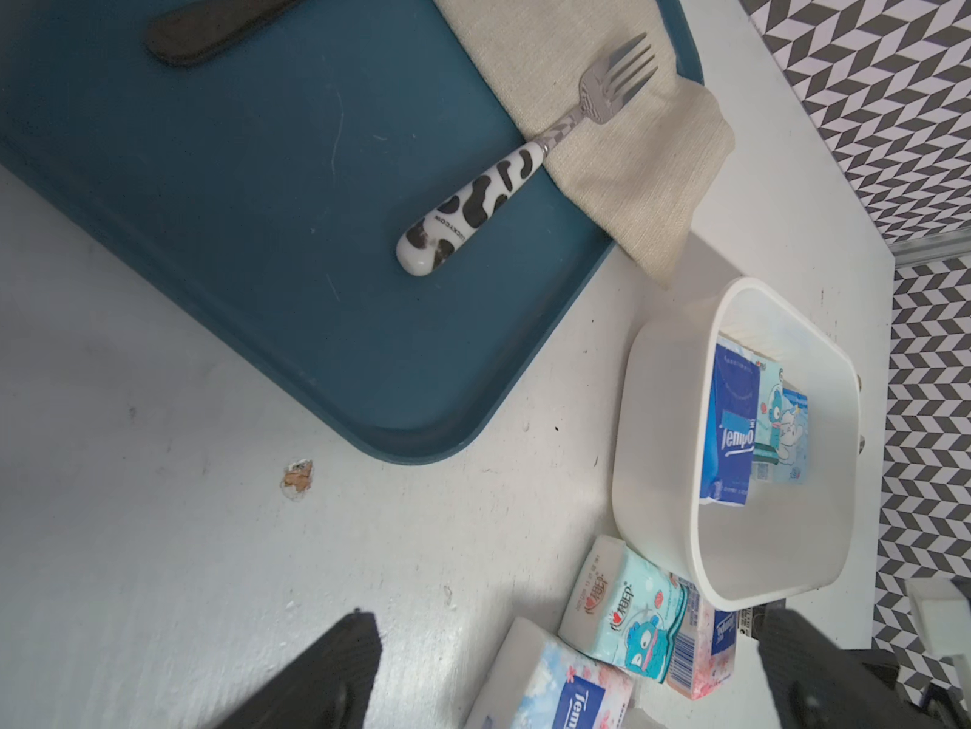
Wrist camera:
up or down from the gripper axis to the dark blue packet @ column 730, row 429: down
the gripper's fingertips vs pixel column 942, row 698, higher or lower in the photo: higher
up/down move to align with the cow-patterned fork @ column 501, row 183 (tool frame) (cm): 8.1 up
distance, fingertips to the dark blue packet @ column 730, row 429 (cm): 16.9
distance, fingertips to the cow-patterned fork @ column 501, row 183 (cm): 15.5
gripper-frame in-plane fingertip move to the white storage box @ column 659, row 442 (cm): 6.2 right and 3.5 down
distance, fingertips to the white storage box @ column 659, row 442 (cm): 13.7
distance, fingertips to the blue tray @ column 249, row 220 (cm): 14.4
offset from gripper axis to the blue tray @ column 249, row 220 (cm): 9.6 left and 7.2 up
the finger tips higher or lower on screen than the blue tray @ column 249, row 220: lower
